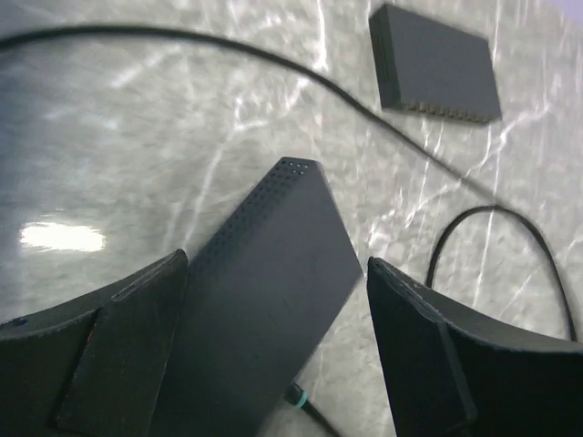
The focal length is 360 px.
**Question:** Tell me the distance from the viewpoint to the point at [506, 135]. In cm, please.
**Answer:** roughly 43.8 cm

**Question:** Could you check if the point at [264, 65] is closer to the camera than 22 cm?
**Answer:** no

**Question:** Which is farther from the spot the photo was taken from, the point at [563, 181] or the point at [280, 106]?
**Answer:** the point at [563, 181]

